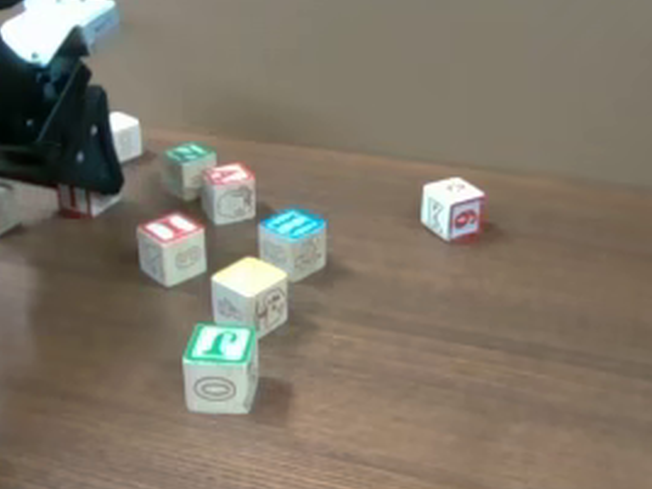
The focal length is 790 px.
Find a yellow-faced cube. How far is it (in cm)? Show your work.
Location: (251, 283)
Opposite edges: (212, 298), (285, 298)
Size in the image = 285 - 212 = 73 px
True size ≈ 3.8 cm
Distance = focal length × true size / size in the image = 790 × 3.8 / 73 = 41.1 cm
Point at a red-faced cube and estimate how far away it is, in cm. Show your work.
Location: (451, 198)
Opposite edges: (452, 178), (452, 239)
Size in the image = 239 - 178 = 61 px
True size ≈ 4.0 cm
Distance = focal length × true size / size in the image = 790 × 4.0 / 61 = 51.8 cm
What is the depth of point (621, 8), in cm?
55.7
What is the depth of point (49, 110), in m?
0.451
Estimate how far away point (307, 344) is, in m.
0.417
